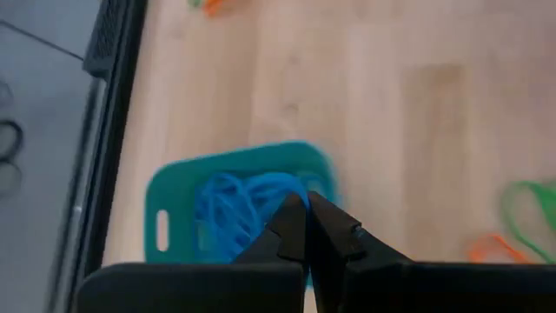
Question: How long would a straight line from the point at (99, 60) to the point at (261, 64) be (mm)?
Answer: 677 millimetres

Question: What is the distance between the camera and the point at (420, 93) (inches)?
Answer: 9 inches

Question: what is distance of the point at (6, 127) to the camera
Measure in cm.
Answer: 172 centimetres

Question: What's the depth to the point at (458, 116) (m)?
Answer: 0.23 metres

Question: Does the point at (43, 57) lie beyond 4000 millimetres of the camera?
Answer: no

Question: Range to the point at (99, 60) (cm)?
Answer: 75 centimetres

